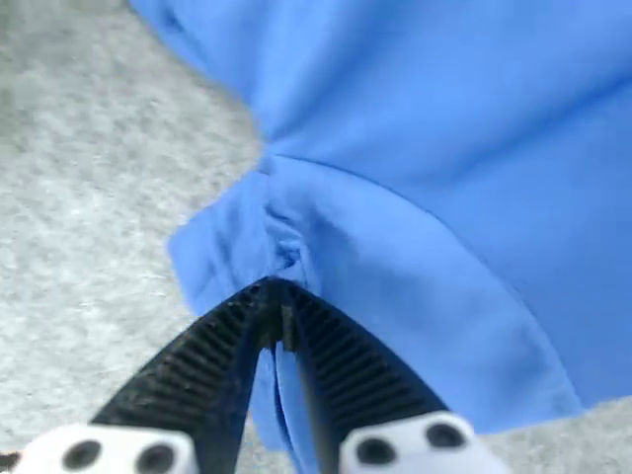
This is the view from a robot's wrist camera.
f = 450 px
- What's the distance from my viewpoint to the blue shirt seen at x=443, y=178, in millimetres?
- Looks like 129 millimetres.
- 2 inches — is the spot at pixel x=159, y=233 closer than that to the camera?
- No
